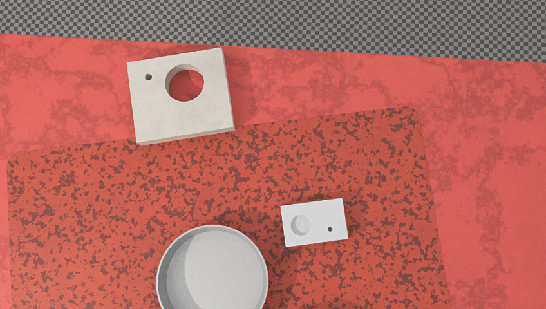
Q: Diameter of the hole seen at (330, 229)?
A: 0.5 cm
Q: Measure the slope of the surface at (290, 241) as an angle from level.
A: 0°
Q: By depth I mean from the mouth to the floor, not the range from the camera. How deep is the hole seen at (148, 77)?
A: 1.4 cm
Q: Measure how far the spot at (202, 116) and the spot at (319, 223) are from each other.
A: 16.4 cm
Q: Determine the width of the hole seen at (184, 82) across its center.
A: 4.1 cm
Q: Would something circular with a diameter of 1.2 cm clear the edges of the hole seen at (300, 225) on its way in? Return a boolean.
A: true
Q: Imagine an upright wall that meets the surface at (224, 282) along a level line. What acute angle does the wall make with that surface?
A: 90°
